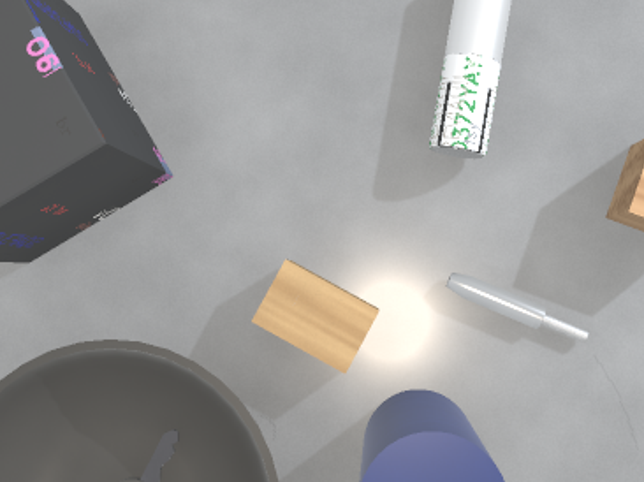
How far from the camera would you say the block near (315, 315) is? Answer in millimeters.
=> Around 292 millimeters.
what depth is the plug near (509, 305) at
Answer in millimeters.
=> Its depth is about 298 millimeters.
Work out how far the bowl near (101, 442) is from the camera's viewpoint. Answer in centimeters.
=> It's roughly 31.1 centimeters from the lens.
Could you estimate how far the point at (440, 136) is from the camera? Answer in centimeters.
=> Depth: 29.3 centimeters.
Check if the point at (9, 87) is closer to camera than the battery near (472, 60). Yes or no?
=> Yes
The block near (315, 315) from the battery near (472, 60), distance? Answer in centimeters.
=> Roughly 10.7 centimeters in a straight line.
